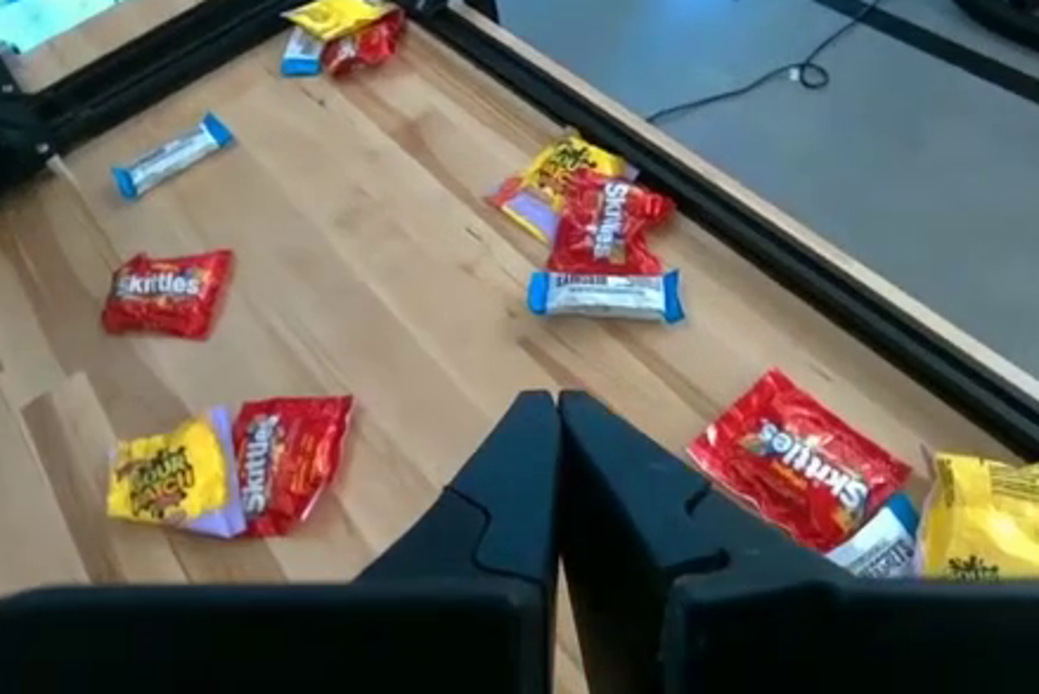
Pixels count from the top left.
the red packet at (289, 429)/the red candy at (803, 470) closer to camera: The red candy
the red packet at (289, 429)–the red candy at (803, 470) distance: 27.7 centimeters
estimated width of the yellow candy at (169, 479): 7.3 centimeters
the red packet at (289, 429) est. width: 5.6 centimeters
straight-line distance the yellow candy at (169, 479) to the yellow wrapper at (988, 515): 41.2 centimeters
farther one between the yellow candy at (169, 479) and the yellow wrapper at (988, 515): The yellow candy
